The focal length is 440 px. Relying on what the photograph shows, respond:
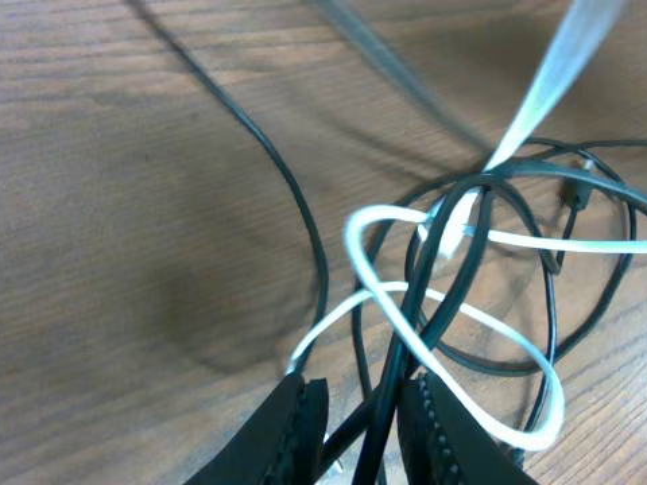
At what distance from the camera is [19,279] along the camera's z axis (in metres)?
0.225

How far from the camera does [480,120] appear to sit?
0.314 metres

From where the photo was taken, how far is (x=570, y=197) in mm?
306

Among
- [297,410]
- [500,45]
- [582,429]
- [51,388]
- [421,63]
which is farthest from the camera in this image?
[500,45]

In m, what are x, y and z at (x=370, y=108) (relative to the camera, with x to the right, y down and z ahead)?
(0.032, -0.092, 0.298)

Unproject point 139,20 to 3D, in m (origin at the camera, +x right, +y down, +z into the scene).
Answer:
(-0.116, -0.141, 0.288)

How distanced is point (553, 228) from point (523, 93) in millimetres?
114

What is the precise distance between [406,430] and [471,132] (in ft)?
0.869

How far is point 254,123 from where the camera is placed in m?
0.278

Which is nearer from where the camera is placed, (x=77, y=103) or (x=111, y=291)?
(x=111, y=291)

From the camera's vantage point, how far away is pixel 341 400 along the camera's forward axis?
23.1 centimetres

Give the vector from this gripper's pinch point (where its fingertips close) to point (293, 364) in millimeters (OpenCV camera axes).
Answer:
(-24, 31, 138)

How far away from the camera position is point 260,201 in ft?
0.857

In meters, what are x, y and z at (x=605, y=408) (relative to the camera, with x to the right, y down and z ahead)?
(0.176, 0.104, 0.256)

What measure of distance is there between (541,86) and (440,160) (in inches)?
4.97

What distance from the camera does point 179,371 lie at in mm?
224

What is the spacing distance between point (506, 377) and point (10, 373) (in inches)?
10.04

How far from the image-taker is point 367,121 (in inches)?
11.58

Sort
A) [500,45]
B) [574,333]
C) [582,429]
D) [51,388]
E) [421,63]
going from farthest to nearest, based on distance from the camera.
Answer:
[500,45] > [421,63] > [574,333] > [582,429] > [51,388]

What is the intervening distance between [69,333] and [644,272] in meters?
0.363

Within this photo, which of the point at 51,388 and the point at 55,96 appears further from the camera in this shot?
the point at 55,96

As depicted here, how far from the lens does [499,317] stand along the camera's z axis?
26.4cm

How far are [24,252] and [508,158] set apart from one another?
0.983 ft

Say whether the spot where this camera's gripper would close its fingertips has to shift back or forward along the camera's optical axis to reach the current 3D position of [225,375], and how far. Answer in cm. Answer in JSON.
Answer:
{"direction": "forward", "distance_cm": 13.2}

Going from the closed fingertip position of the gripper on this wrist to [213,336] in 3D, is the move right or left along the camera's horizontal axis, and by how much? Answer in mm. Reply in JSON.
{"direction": "left", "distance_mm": 64}

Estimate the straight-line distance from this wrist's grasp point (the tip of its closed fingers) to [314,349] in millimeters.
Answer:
146

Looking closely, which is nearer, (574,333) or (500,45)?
(574,333)
